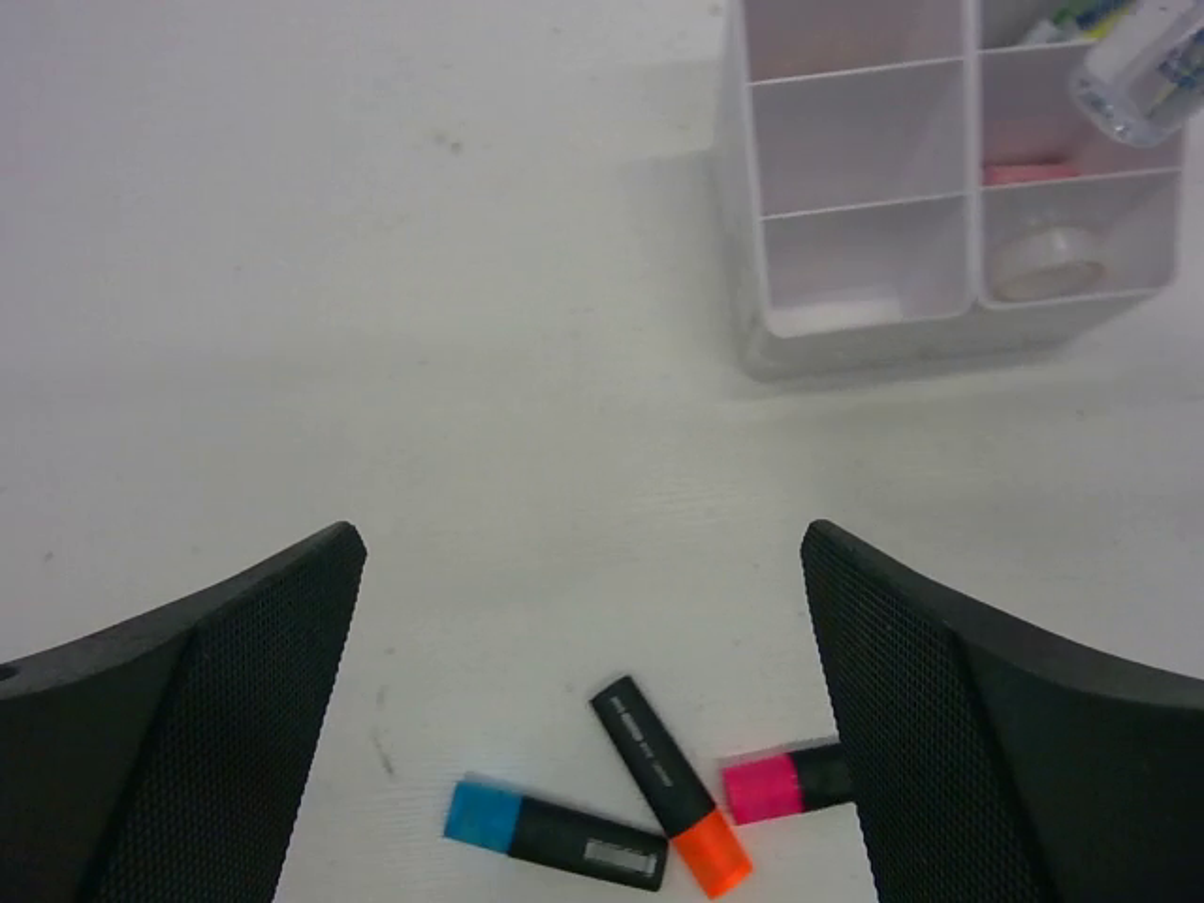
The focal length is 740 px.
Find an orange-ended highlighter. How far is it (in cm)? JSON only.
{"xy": [687, 813], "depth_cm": 33.6}
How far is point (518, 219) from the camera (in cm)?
42.1
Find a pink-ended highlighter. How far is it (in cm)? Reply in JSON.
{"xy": [779, 785], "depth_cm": 34.0}
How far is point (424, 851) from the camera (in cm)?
35.1
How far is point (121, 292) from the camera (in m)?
0.418
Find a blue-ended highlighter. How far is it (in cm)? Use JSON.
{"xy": [508, 823], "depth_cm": 33.7}
